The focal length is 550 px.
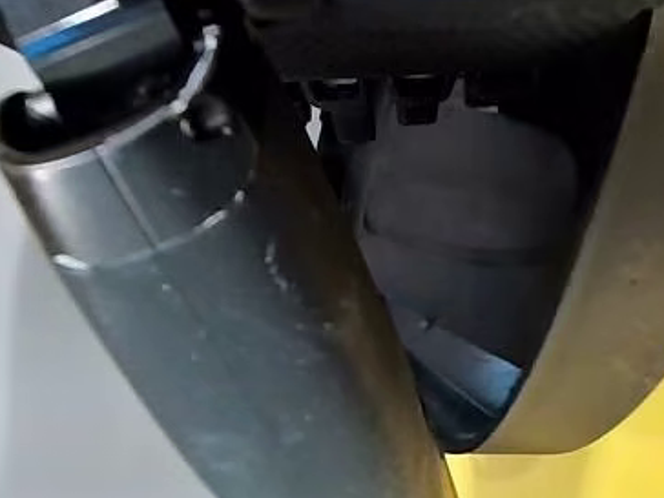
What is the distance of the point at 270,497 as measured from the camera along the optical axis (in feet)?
0.210

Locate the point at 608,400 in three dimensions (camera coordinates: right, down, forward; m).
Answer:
(0.052, 0.029, 0.099)

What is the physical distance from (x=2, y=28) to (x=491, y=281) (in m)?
0.089

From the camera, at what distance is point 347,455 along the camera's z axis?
0.061 m

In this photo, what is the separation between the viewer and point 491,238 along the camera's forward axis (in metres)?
0.112

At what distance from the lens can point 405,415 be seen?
6.6 cm

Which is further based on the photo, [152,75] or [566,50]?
[566,50]

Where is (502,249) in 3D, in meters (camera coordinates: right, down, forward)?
(0.035, 0.000, 0.110)

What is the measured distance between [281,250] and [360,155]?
11.1 centimetres

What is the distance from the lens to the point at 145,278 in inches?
1.93

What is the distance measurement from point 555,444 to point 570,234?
4.2cm

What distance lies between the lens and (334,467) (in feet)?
0.203

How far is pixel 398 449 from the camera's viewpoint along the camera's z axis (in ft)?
0.213

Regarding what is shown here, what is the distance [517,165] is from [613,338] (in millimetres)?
41

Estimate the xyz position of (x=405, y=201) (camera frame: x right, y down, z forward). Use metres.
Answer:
(0.018, -0.012, 0.136)

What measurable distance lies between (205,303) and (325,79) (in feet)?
0.133

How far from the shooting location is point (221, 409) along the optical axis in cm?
5.6

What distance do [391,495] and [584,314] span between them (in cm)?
4.8

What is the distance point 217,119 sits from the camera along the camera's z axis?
0.047 m
